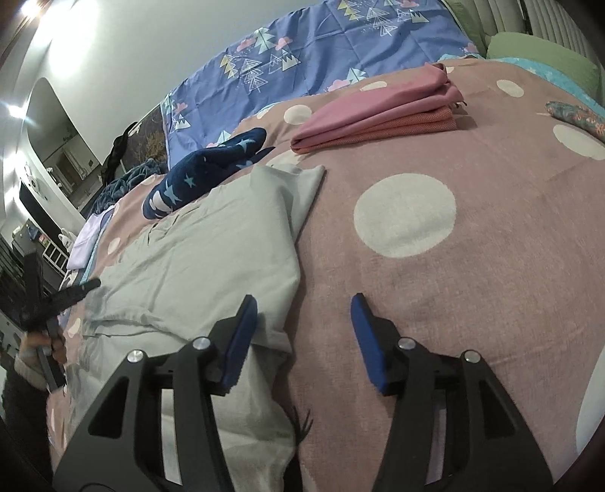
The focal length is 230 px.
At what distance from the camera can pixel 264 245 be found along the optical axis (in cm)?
16.1

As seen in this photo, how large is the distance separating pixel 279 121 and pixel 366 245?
0.48 m

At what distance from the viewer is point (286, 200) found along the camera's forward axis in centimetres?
18.2

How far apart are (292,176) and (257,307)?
0.12 metres

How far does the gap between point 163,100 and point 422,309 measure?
4.462 feet

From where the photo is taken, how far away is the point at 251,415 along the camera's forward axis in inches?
3.33

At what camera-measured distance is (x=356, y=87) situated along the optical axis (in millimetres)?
479

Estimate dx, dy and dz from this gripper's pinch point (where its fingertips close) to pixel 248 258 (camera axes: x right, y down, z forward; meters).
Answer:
(-0.040, -0.023, 0.035)

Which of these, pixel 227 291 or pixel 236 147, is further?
pixel 236 147

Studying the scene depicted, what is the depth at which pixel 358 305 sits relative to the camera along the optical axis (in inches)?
3.91

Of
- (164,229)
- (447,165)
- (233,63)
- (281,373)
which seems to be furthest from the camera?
(233,63)

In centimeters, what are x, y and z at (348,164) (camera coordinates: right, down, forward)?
(3.9, -6.5, 19.1)

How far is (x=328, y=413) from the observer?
0.08 metres

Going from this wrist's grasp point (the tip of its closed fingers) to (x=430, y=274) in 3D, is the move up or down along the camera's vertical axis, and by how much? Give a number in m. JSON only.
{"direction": "up", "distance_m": 0.019}

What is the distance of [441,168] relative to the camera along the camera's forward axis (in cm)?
13.7

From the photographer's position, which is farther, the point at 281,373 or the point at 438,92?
the point at 438,92

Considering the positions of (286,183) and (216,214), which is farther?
(216,214)

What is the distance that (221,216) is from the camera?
0.777ft

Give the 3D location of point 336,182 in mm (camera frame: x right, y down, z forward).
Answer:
(27, -45, 179)

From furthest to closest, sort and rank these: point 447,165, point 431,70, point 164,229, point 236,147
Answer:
point 236,147 → point 164,229 → point 431,70 → point 447,165

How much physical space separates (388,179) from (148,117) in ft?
4.50

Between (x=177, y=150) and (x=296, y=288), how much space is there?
3.519 ft

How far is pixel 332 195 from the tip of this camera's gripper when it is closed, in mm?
82

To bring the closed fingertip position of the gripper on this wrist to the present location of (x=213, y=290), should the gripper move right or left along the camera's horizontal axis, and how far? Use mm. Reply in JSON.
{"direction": "left", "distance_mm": 68}

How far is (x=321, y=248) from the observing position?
5.50 inches

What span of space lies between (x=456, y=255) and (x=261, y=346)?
109 mm

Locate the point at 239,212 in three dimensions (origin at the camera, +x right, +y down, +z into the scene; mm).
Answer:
(-61, -26, 218)
